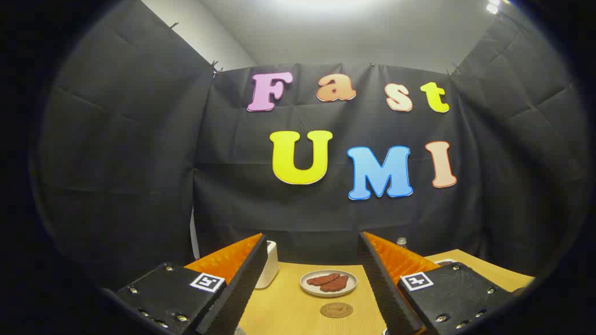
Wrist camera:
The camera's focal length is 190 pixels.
(1) Check: the spot at (304, 56) nearer than 140 cm to camera? Answer yes or no.
Solution: No.
(2) What's nearer the camera in this picture, the white plate at (311, 287) or the spot at (429, 99)?
Solution: The white plate at (311, 287).
(3) Estimate the true distance between the spot at (241, 175) and the white plate at (311, 287).
Solution: 65.7 cm.
(4) Check whether the distance from the camera to the spot at (241, 175) exceeds 120 cm. Answer yes or no.
Solution: No.
